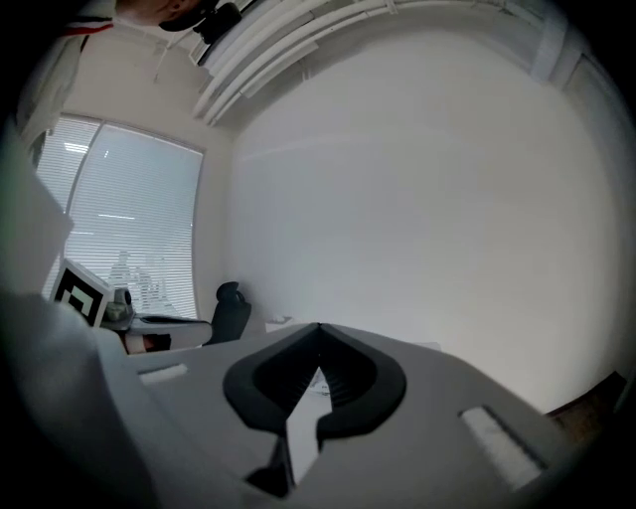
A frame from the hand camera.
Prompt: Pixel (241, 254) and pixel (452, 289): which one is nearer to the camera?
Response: pixel (452, 289)

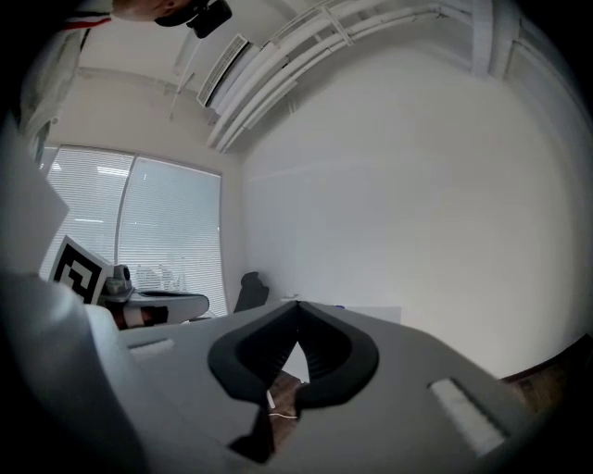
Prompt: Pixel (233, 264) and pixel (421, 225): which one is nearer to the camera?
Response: pixel (421, 225)

